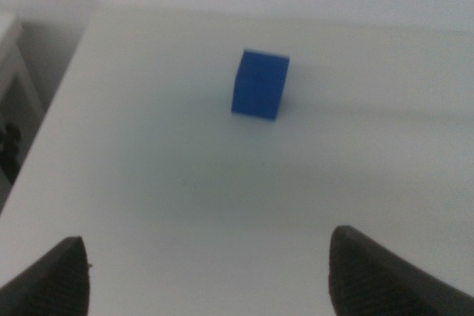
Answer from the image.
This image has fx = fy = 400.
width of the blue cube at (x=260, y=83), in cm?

4.5 cm

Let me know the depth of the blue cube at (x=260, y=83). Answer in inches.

14.7 in

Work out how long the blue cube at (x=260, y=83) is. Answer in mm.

65 mm

